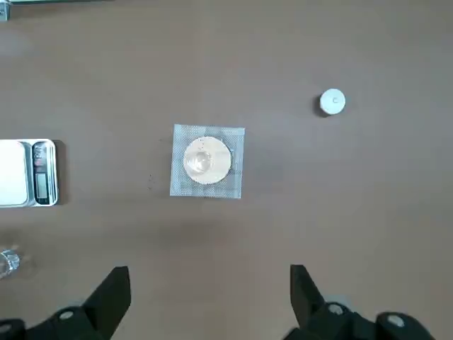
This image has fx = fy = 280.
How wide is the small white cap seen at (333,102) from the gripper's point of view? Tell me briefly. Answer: It's about 5 centimetres across.
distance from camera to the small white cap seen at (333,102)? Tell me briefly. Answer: Maybe 56 centimetres.
